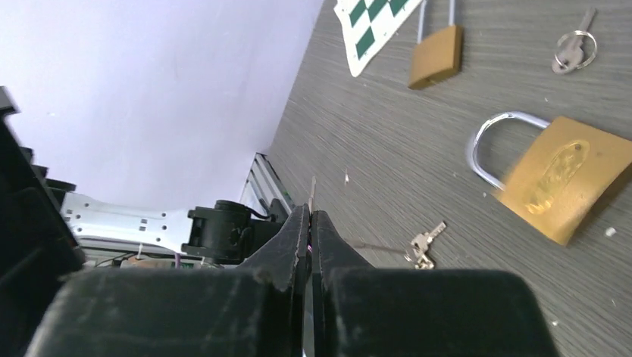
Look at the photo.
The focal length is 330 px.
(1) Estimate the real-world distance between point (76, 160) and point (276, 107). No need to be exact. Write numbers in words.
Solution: Forty-two centimetres
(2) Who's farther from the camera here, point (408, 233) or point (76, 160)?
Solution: Point (76, 160)
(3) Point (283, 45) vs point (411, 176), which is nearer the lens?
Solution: Point (411, 176)
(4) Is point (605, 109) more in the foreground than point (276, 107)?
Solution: Yes
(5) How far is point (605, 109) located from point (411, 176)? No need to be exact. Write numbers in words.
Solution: Sixteen centimetres
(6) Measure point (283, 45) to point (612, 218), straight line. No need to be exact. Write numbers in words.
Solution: Sixty-five centimetres
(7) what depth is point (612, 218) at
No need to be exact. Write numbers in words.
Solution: Eighteen centimetres
